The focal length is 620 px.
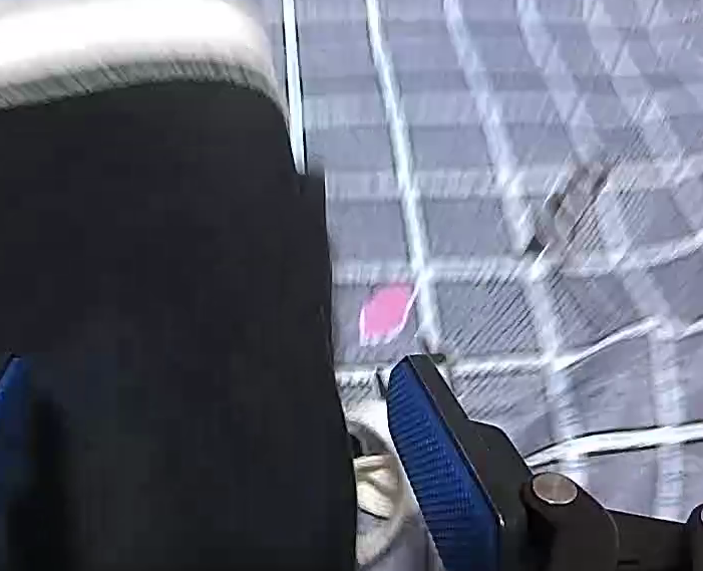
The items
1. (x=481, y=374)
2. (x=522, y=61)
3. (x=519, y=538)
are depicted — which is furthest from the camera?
(x=522, y=61)

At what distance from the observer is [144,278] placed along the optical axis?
154 mm

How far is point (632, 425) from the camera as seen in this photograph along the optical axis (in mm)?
172

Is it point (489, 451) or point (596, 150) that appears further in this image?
point (596, 150)

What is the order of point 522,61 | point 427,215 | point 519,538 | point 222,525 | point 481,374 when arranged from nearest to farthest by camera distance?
point 519,538 < point 222,525 < point 481,374 < point 427,215 < point 522,61

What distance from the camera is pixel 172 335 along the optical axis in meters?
0.147

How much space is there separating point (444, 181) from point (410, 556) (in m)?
0.135

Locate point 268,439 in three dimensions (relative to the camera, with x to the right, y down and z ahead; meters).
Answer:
(-0.018, 0.035, 0.137)

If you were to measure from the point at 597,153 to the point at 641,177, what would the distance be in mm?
22

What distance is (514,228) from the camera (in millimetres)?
220

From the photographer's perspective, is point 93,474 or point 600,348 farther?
point 600,348

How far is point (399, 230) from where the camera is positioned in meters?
0.216

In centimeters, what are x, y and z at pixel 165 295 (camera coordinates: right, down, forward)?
(-4.7, 0.3, 15.3)

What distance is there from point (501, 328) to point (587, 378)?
0.033m

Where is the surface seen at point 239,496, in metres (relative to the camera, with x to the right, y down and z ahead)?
(-0.023, 0.047, 0.129)

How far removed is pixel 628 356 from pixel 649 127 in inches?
4.64

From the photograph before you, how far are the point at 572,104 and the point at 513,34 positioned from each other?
0.049 metres

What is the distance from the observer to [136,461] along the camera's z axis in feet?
0.424

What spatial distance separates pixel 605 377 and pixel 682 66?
185mm

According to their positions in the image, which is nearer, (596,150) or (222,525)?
(222,525)

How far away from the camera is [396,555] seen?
0.502 feet

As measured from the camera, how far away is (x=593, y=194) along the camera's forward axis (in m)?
0.229

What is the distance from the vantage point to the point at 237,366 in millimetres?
145
